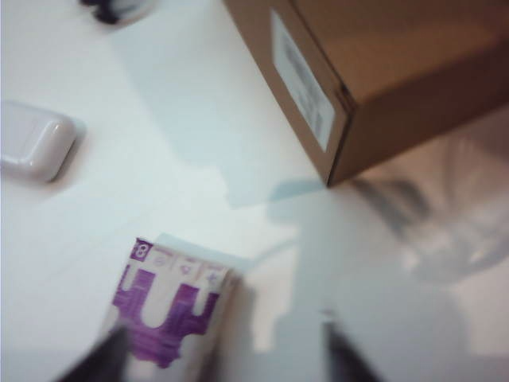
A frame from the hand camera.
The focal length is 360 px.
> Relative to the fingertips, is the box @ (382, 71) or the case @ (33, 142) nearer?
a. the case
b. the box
b
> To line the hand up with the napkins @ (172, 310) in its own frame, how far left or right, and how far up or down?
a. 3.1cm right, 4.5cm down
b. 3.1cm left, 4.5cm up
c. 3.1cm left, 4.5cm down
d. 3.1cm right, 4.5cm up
c
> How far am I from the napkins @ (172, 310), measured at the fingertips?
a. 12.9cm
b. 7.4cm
b
